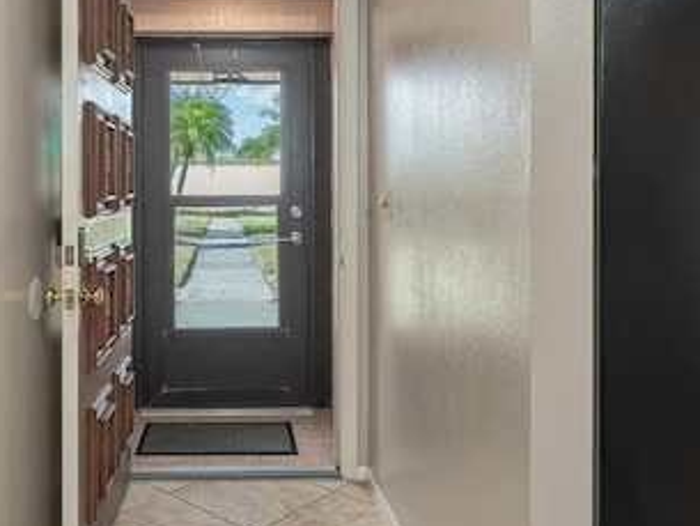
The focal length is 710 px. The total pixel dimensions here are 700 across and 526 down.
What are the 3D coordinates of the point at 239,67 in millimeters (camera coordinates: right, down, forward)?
(-609, -1074, 3793)

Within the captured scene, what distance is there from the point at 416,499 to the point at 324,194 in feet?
6.53

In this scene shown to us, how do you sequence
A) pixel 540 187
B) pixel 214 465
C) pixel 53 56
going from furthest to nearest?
pixel 214 465 → pixel 53 56 → pixel 540 187

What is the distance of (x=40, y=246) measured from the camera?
78.8 inches

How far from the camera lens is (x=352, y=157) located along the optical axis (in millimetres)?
3003

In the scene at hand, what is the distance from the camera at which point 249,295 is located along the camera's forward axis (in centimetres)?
404

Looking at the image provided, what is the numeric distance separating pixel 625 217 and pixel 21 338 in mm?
1516

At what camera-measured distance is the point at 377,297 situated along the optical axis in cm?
295

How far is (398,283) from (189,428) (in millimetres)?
1710

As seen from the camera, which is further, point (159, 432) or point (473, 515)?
point (159, 432)

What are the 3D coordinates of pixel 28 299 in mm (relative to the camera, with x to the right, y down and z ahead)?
(-907, 105, 1914)

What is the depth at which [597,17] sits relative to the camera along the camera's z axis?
4.86ft

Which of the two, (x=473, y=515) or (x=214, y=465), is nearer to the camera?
(x=473, y=515)

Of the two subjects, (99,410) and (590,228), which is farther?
(99,410)

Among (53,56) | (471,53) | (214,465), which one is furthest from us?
(214,465)

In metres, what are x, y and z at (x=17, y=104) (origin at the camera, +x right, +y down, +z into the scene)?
(-0.89, -0.42, 1.77)

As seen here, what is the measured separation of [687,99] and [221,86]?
2739mm

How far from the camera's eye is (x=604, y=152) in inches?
59.3

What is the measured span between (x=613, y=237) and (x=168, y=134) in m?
2.83

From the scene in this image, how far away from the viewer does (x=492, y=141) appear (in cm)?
166

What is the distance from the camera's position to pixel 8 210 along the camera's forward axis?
1.71m

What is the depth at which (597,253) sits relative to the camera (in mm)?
1533

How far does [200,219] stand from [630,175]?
2768 millimetres
